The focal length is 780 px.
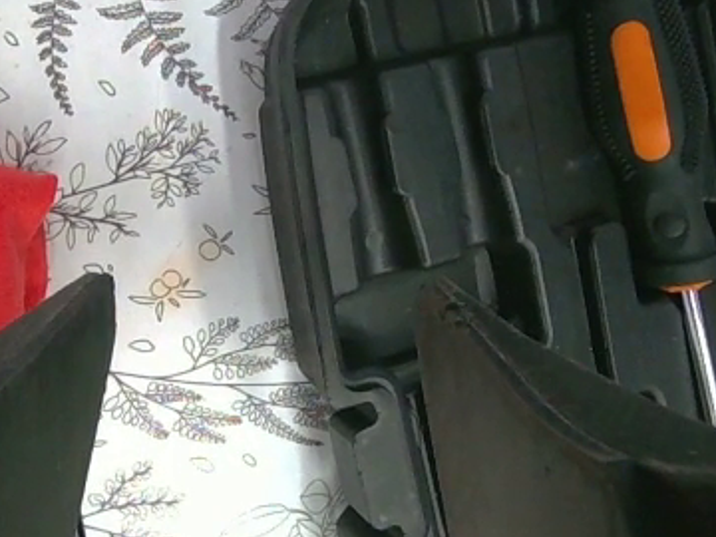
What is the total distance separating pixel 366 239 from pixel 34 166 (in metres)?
0.084

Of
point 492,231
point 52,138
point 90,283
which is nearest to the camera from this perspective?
point 90,283

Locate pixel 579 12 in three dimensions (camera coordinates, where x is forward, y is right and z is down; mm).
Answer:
(219, 62, -72)

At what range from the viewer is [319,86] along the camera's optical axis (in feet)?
0.629

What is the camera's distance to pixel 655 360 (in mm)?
236

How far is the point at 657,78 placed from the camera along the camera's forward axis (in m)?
0.217

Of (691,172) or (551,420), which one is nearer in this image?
(551,420)

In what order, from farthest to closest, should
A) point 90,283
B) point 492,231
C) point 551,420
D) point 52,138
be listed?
point 492,231 → point 52,138 → point 90,283 → point 551,420

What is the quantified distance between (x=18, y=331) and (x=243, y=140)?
10.6cm

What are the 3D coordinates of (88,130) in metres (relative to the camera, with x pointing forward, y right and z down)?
(0.187, -0.068, -0.035)

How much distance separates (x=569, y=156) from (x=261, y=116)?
9.0 centimetres

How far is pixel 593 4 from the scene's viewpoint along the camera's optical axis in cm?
21.5

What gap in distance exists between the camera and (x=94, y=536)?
199 mm

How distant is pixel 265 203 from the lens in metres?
0.209

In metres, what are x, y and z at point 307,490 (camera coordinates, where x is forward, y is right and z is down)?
(0.223, -0.015, 0.062)

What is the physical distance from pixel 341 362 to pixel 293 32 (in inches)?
3.15

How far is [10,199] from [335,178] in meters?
0.077

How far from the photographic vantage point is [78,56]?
184 millimetres

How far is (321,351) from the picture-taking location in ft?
0.625

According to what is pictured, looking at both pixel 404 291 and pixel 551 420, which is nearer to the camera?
pixel 551 420

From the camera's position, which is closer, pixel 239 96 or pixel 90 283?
pixel 90 283

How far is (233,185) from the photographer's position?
8.05 inches

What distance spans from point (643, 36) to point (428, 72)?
6.3cm
